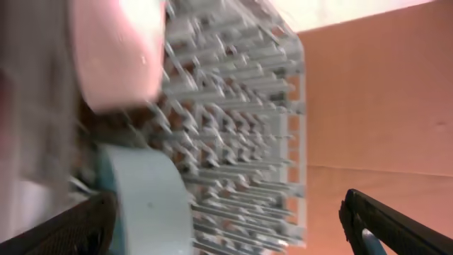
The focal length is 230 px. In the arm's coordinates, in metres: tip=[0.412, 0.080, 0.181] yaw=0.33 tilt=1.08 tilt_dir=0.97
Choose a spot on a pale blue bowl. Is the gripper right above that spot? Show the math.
Pale blue bowl: pixel (148, 205)
Spot straight below the gripper: (125, 194)
Gap right in the picture ≈ 0.013 m
Gap up in the picture ≈ -0.009 m
Picture right, in the arm's axes = (cos(yaw), sin(yaw)) = (cos(0.33), sin(0.33)) = (0.946, 0.324)
Picture up, in the arm's axes = (-sin(yaw), cos(yaw)) = (-0.324, 0.946)
Move = gap right * picture right + gap up * picture up = 0.013 * (0.946, 0.324) + (-0.009) * (-0.324, 0.946) = (0.015, -0.004) m
New position = tip + move = (0.412, 0.080) + (0.015, -0.004) = (0.427, 0.076) m
Length of the move = sqrt(0.015^2 + (-0.004)^2) = 0.016 m
Lined up (within 0.02 m)? 0.016 < 0.02, so yes
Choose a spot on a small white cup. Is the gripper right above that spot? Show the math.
Small white cup: pixel (112, 49)
Spot straight below the gripper: (125, 194)
Gap right in the picture ≈ -0.011 m
Gap up in the picture ≈ 0.086 m
Picture right, in the arm's axes = (cos(yaw), sin(yaw)) = (cos(0.33), sin(0.33)) = (0.946, 0.324)
Picture up, in the arm's axes = (-sin(yaw), cos(yaw)) = (-0.324, 0.946)
Move = gap right * picture right + gap up * picture up = -0.011 * (0.946, 0.324) + 0.086 * (-0.324, 0.946) = (-0.038, 0.078) m
New position = tip + move = (0.412, 0.080) + (-0.038, 0.078) = (0.374, 0.158) m
Length of the move = sqrt((-0.038)^2 + 0.078^2) = 0.087 m
Lined up (within 0.02 m)? 0.087 >= 0.02, so no
